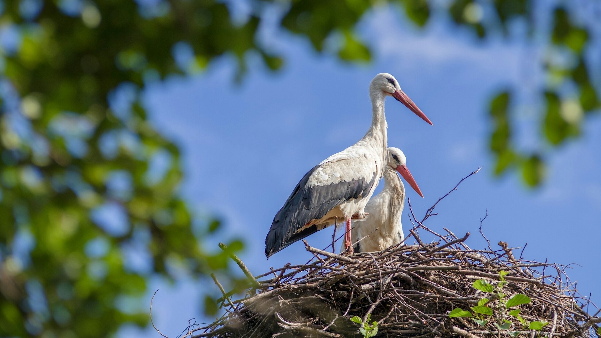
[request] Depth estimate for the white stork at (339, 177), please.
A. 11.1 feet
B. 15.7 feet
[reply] A. 11.1 feet
